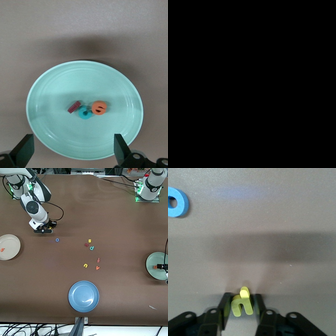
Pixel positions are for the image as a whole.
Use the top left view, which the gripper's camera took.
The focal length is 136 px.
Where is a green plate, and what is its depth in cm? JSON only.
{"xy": [50, 91], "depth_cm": 23.1}
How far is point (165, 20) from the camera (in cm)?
18.8
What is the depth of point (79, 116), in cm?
25.0
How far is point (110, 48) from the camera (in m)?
0.207
